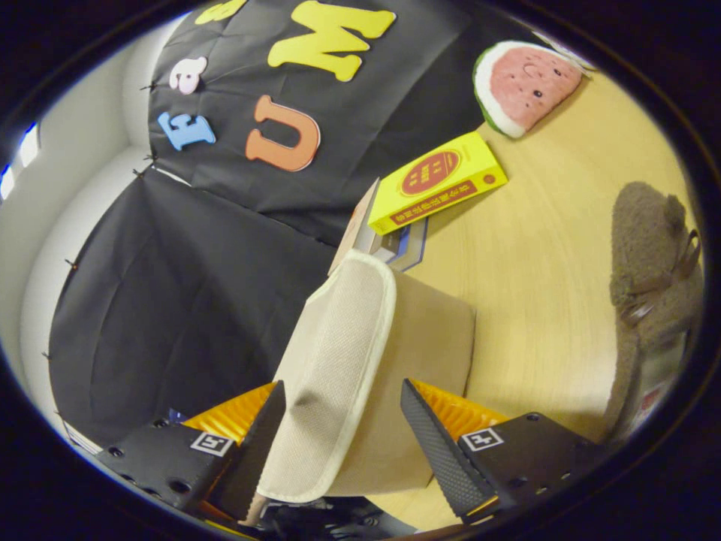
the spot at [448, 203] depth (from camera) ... 38.0 centimeters.
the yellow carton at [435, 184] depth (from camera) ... 37.8 centimeters.
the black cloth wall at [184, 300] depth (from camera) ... 91.2 centimeters.
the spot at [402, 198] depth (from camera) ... 43.2 centimeters.
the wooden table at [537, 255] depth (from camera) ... 21.2 centimeters.
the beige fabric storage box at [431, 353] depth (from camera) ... 19.4 centimeters.
